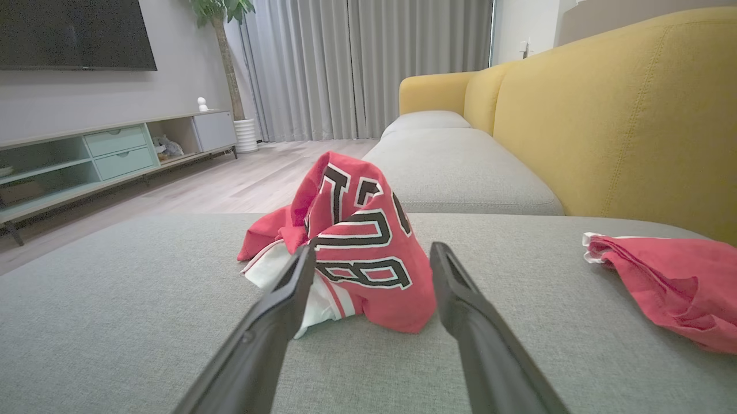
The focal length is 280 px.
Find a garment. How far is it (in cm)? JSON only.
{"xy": [344, 216], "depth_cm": 19.4}
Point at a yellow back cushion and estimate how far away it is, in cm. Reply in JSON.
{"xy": [615, 118], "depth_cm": 50.4}
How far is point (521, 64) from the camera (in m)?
1.16
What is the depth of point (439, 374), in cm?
20.4
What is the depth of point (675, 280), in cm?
20.3
